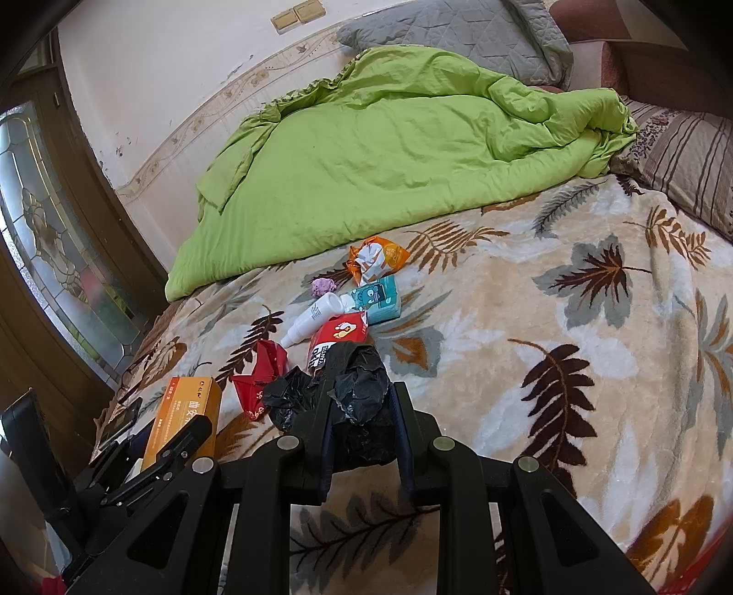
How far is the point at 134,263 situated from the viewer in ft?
2.985

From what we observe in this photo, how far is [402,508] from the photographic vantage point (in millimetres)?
150

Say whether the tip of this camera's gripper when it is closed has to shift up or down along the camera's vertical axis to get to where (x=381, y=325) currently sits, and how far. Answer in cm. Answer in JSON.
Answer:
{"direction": "up", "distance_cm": 2.7}

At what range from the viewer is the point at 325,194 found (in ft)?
1.771

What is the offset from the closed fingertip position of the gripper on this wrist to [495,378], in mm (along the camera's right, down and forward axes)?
(103, 11, 68)

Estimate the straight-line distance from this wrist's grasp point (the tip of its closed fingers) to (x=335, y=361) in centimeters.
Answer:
2.1

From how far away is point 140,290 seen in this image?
0.928m

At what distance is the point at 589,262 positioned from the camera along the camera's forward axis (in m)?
0.236

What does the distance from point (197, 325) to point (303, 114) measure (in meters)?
0.595

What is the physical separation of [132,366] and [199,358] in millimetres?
329

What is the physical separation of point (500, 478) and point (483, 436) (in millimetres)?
118

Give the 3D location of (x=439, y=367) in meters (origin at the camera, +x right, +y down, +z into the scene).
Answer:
(0.066, 0.043, 0.229)

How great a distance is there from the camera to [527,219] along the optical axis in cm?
34.7

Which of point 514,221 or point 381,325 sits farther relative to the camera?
point 514,221

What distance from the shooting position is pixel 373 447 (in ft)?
0.340

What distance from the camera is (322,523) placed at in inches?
6.27

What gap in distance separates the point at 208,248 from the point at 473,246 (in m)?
0.602

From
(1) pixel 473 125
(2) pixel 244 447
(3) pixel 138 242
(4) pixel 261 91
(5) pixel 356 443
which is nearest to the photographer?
(5) pixel 356 443

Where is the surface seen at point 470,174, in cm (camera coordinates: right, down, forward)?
(19.8, -25.8, 43.7)

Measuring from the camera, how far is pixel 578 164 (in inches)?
13.73

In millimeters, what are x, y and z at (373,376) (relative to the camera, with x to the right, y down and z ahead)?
(5, 25, 118)

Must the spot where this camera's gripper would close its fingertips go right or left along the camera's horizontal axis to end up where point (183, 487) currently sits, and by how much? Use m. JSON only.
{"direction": "left", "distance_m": 0.047}

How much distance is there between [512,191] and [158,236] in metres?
1.356

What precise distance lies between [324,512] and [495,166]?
1.860ft

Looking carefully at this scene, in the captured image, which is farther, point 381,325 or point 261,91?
point 261,91

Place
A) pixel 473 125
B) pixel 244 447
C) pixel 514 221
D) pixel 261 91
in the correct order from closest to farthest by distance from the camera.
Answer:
pixel 244 447
pixel 514 221
pixel 473 125
pixel 261 91

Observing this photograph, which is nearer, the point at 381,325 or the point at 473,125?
the point at 381,325
